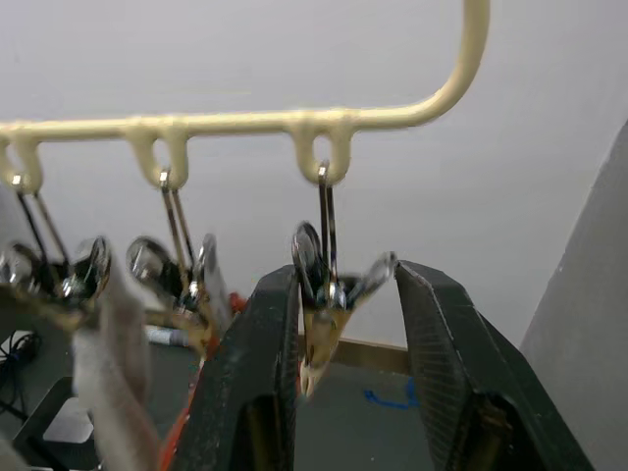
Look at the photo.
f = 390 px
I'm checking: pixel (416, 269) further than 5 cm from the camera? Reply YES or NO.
YES.
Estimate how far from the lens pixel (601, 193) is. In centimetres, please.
Roughly 69.3 cm.
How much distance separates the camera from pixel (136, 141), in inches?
Roughly 5.7 in.
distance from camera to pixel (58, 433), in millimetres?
Roughly 885 mm.
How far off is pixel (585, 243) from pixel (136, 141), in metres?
Roughly 0.836 m.
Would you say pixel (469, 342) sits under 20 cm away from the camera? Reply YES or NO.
YES.
